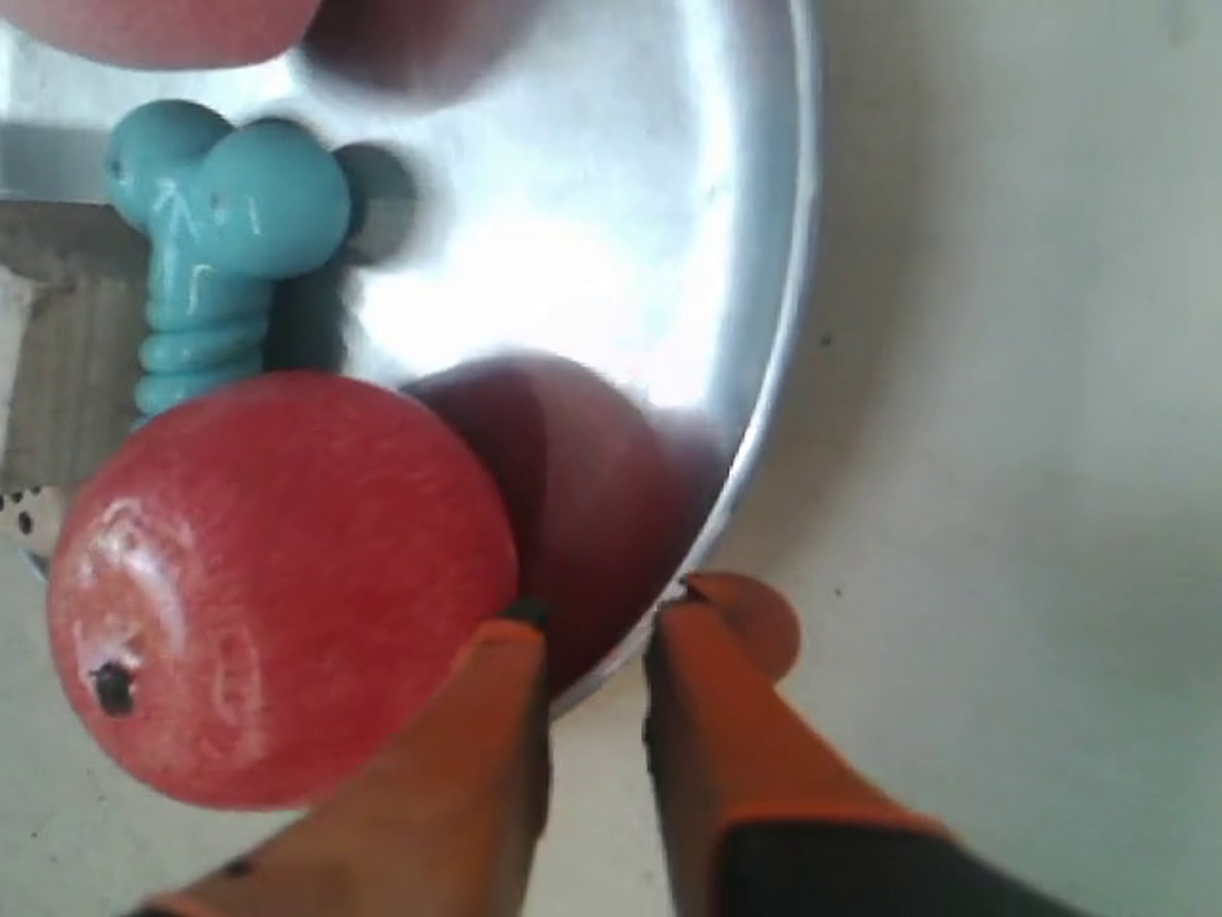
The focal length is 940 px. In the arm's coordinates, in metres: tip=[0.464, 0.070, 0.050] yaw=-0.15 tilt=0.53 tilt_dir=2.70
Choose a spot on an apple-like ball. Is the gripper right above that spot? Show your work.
Apple-like ball: pixel (268, 574)
Going straight down, the gripper lands at: (774, 527)
Offset right in the picture ≈ -0.059 m
Offset up in the picture ≈ 0.001 m
Picture right, in the arm's axes = (cos(yaw), sin(yaw)) = (cos(-0.15), sin(-0.15)) = (0.989, -0.149)
Picture up, in the arm's axes = (-sin(yaw), cos(yaw)) = (0.149, 0.989)
Move = offset right · picture right + offset up · picture up = -0.059 · (0.989, -0.149) + 0.001 · (0.149, 0.989) = (-0.058, 0.010) m
New position = tip + move = (0.464, 0.070) + (-0.058, 0.010) = (0.406, 0.080) m
Length of the move = √((-0.058)² + 0.010²) = 0.059 m
Lined up (within 0.02 m)? 0.059 ≥ 0.02, so no
